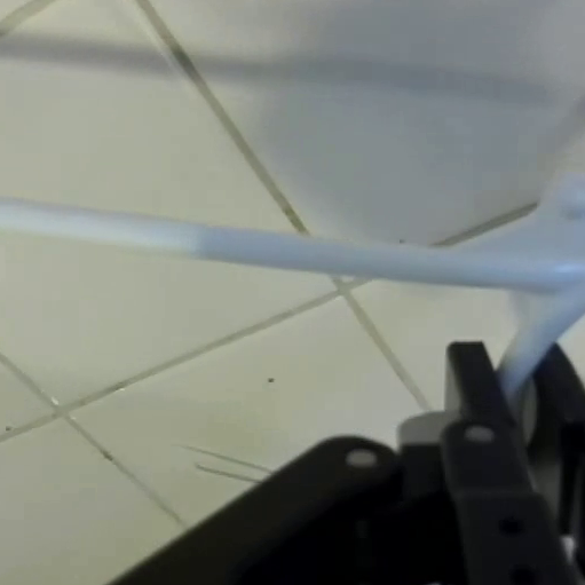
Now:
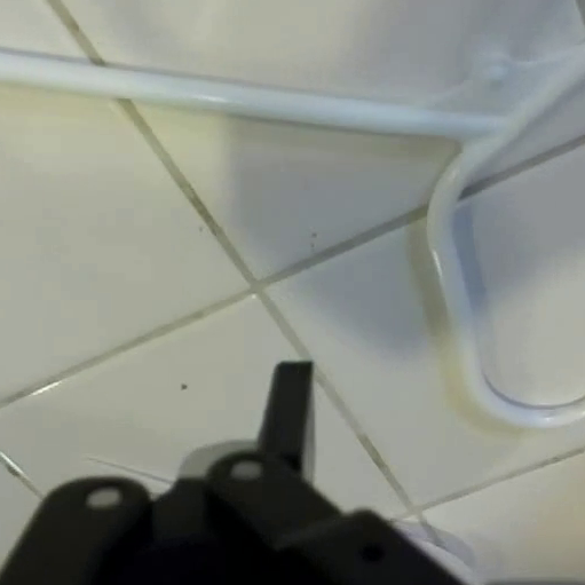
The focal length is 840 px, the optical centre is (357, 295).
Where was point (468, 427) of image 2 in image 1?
hidden
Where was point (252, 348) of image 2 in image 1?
[335, 344]
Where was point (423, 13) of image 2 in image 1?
[514, 34]
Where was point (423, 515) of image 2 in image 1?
hidden
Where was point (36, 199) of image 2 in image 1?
[135, 211]
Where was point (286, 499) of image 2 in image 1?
on the gripper
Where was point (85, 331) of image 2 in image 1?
[178, 330]
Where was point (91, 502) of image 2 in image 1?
on the gripper
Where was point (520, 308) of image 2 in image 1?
out of view
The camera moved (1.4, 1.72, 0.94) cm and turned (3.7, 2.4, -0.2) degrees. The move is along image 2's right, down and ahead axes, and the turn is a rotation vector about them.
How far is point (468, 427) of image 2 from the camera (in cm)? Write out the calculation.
Same point in image 1: hidden, so can't triangulate
Estimated depth ≈ 28.1 cm
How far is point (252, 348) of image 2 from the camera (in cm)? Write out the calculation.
Same point in image 1: (335, 344)
Lens distortion: small
Corrected for the turn = (335, 344) rotated by (-3.7, -2.4, 0.2) degrees = (299, 399)
Shift in y = 399 - 348 = 51 px
Pixels from centre = 399 - 295 = 104 px
Depth = (focal length * move down - pixels from centre * move ahead) / shift = (840 * 1.72 - 104 * 0.94) / 51 = (1444.8 - 97.76) / 51 = 1347.04 / 51 = 26.4 cm
